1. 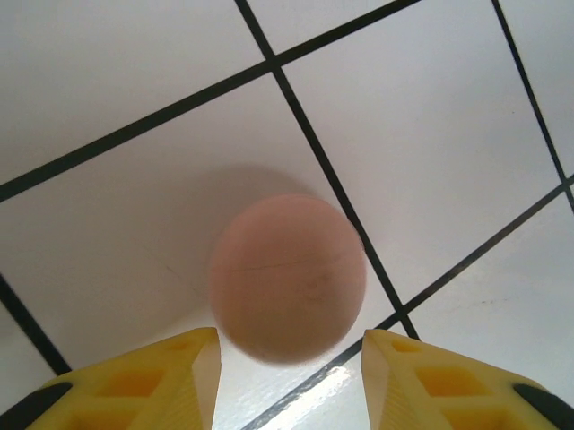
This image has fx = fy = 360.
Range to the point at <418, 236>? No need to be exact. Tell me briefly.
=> Measured from the camera, the point at <418, 236> is 0.13m away.
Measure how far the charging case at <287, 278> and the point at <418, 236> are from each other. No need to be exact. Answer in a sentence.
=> The charging case at <287, 278> and the point at <418, 236> sit about 0.06m from each other.
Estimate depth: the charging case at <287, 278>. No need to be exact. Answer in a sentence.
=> The distance from the camera to the charging case at <287, 278> is 0.10m.
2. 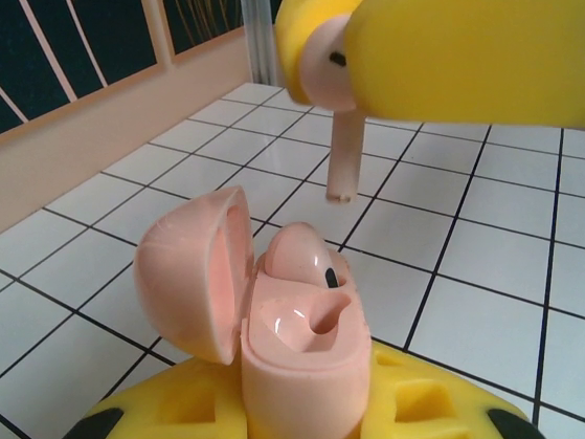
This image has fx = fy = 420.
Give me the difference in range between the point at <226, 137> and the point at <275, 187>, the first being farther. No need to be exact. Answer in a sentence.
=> The depth of the point at <226, 137> exceeds that of the point at <275, 187> by 0.13m.
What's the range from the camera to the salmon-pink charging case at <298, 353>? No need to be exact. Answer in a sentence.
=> From the lens, the salmon-pink charging case at <298, 353> is about 0.06m away.
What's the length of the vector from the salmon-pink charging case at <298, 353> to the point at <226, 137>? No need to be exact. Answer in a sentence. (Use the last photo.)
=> A string stretched from the salmon-pink charging case at <298, 353> to the point at <226, 137> would measure 0.65m.
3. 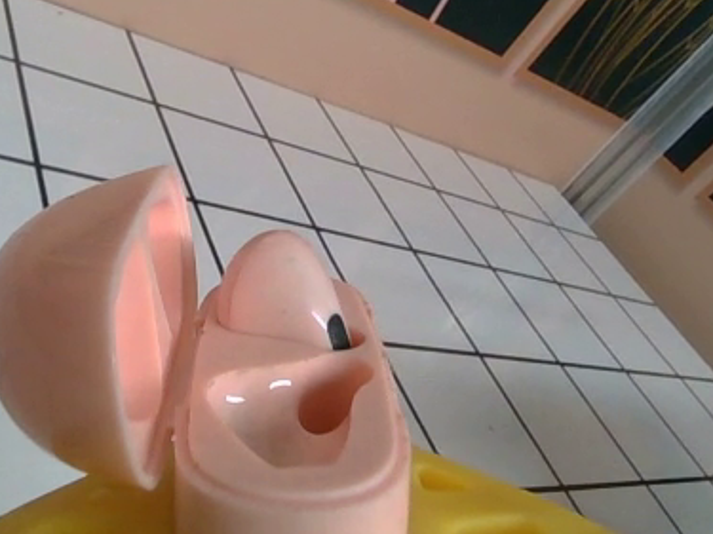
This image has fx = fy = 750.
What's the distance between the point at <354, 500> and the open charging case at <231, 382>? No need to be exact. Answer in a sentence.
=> The distance separating the point at <354, 500> and the open charging case at <231, 382> is roughly 0.02m.
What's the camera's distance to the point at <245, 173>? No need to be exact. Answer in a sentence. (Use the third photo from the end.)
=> The photo places the point at <245, 173> at a depth of 0.11m.
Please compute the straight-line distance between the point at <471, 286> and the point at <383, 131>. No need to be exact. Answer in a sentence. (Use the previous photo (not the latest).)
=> The distance separating the point at <471, 286> and the point at <383, 131> is roughly 0.34m.
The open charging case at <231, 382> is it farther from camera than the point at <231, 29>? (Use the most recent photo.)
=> nope
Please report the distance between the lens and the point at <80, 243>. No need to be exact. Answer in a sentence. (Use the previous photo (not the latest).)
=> In camera coordinates, the point at <80, 243> has a depth of 0.49m.
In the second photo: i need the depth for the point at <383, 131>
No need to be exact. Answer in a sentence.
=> From the look of it, the point at <383, 131> is 0.66m from the camera.
